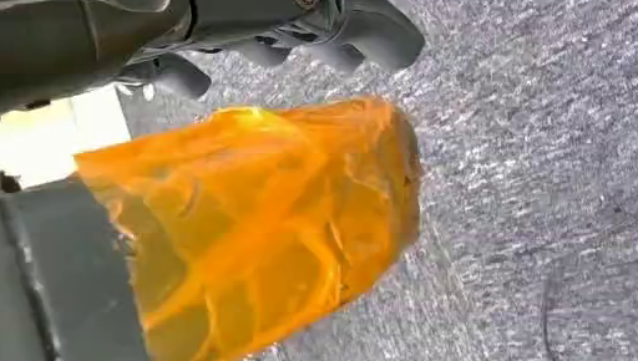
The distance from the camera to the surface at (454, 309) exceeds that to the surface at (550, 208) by 11.9 cm.
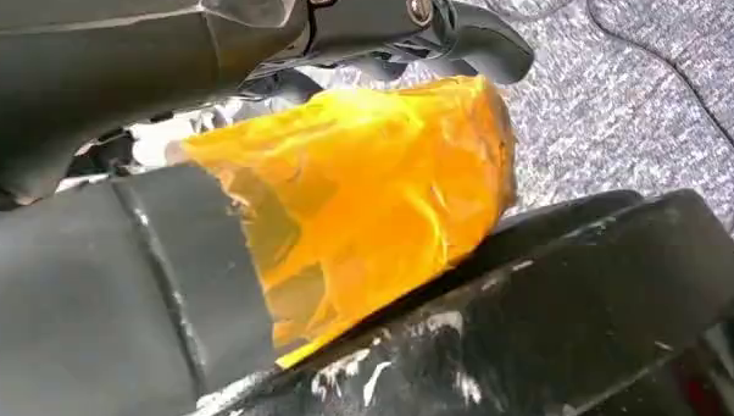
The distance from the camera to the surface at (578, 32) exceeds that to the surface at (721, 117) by 9.7 cm.
